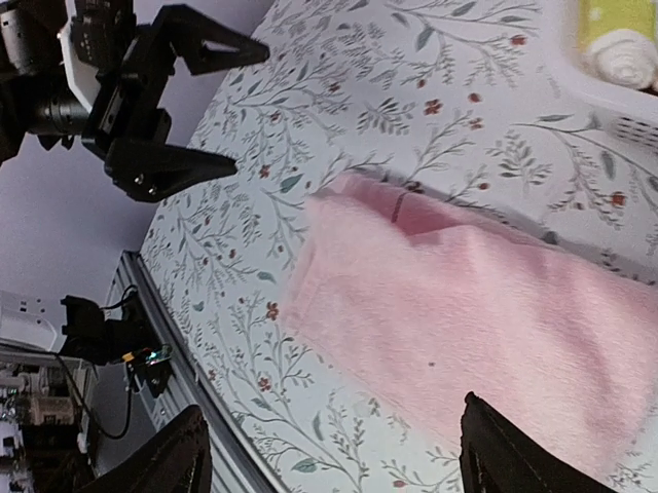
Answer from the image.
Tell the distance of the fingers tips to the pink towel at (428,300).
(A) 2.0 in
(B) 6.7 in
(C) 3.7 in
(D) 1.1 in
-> (B) 6.7 in
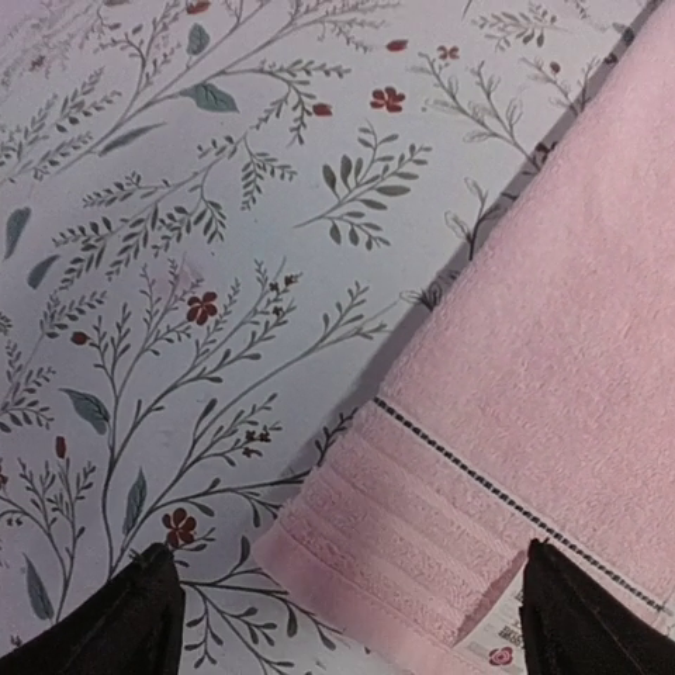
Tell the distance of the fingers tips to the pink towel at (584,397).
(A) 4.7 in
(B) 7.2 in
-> (A) 4.7 in
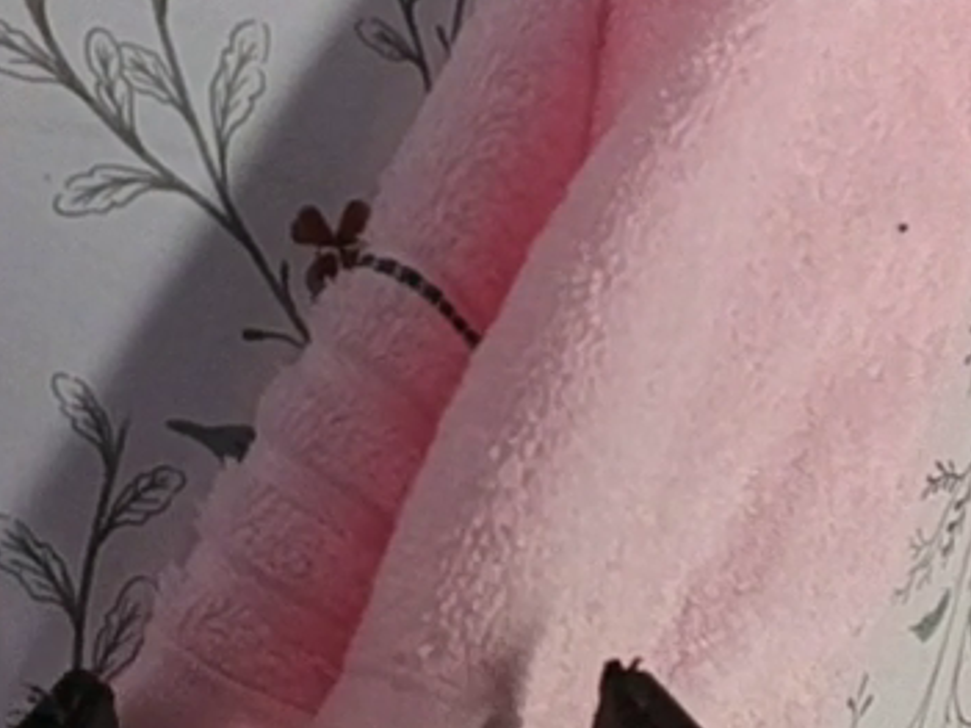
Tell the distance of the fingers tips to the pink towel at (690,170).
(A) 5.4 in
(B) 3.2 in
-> (B) 3.2 in
